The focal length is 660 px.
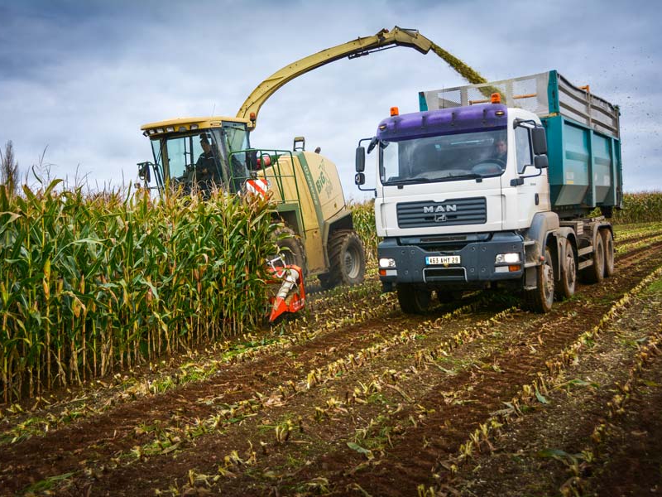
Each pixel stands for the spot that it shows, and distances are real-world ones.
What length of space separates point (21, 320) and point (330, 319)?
4456 millimetres

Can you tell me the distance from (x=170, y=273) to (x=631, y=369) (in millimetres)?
4786

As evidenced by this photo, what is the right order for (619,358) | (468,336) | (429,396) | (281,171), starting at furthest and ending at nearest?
1. (281,171)
2. (468,336)
3. (619,358)
4. (429,396)

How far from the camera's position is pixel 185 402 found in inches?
214

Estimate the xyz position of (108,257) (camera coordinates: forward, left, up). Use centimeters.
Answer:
(665, 225, -9)

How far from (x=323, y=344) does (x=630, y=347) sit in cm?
323

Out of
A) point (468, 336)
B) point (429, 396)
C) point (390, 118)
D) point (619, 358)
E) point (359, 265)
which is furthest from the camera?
point (359, 265)

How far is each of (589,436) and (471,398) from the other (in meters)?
1.08

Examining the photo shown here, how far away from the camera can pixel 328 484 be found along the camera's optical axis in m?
3.67

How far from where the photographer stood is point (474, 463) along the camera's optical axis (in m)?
3.91

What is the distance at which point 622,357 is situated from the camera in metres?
6.29

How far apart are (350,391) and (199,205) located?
364 centimetres

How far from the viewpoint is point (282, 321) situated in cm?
891

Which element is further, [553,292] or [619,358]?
[553,292]

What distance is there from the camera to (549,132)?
971 centimetres

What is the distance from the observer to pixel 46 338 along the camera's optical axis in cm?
594

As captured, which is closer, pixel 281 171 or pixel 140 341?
pixel 140 341

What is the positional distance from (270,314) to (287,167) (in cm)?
396

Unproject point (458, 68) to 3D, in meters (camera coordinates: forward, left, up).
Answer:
(14.07, -2.71, 3.84)

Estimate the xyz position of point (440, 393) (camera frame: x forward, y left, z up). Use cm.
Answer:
(535, -89, -118)

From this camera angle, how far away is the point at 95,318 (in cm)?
639

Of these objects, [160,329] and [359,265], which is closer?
[160,329]

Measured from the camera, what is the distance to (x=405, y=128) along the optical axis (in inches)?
346
